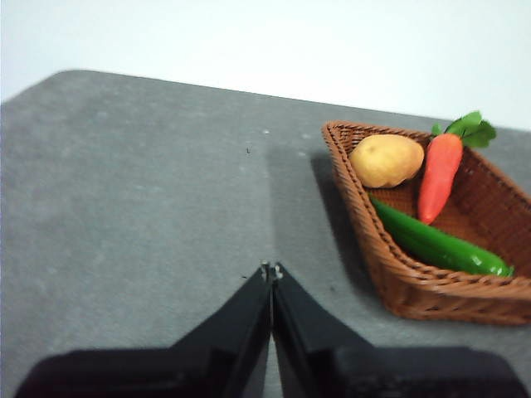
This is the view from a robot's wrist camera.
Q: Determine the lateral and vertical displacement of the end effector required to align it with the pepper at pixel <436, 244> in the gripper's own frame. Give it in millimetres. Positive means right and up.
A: +140, -77
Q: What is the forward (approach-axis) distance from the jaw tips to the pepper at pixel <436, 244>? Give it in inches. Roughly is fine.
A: 7
